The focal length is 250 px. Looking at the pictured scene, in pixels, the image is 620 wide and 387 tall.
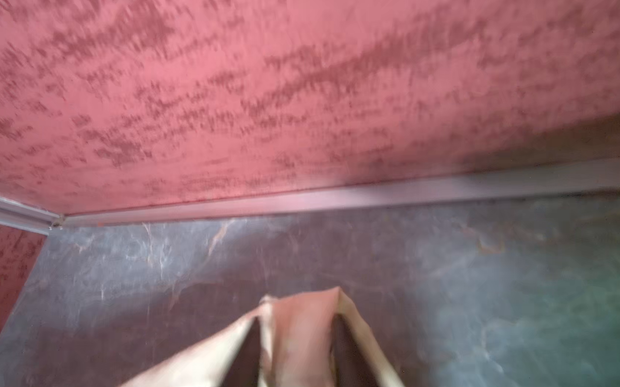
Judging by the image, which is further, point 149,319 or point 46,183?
point 46,183

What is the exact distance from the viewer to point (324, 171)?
23.5 cm

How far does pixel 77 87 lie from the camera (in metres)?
0.15

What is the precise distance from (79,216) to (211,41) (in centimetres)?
48.4

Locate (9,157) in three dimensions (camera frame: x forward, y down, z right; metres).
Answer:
(0.251, -0.037, -0.334)

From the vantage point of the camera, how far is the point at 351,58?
0.411ft

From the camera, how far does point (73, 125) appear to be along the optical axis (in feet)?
0.62

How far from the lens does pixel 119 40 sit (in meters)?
0.12

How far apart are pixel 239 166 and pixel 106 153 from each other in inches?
5.11

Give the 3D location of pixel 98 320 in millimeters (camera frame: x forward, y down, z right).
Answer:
(302, 152, -272)

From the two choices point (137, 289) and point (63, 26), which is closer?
point (63, 26)

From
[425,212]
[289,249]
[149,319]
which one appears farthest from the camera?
[149,319]

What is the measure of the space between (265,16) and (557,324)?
22.7 centimetres

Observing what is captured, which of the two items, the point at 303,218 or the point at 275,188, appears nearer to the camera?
the point at 303,218

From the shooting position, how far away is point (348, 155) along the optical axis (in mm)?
208

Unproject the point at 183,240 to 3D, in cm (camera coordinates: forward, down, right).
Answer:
(29.8, 5.4, -15.8)

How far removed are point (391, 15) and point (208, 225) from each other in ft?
0.87

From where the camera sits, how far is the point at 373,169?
22.5 cm

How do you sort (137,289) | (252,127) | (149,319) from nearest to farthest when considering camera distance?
1. (252,127)
2. (149,319)
3. (137,289)

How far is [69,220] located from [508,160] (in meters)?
0.64

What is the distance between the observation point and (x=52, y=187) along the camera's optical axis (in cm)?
32.8

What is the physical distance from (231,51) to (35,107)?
0.567 feet

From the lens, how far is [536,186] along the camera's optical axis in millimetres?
188
